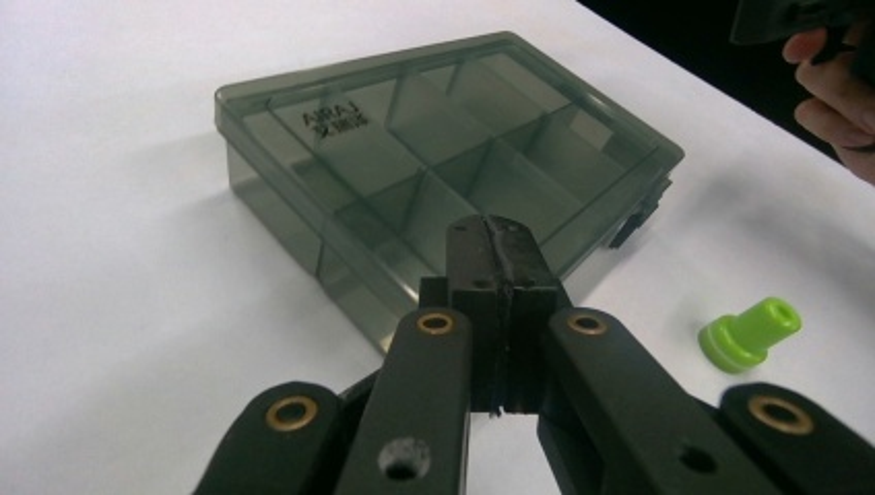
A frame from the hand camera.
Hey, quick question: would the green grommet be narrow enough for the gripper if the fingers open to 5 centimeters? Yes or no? yes
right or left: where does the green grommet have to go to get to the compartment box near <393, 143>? left
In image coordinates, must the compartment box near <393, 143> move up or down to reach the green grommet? down
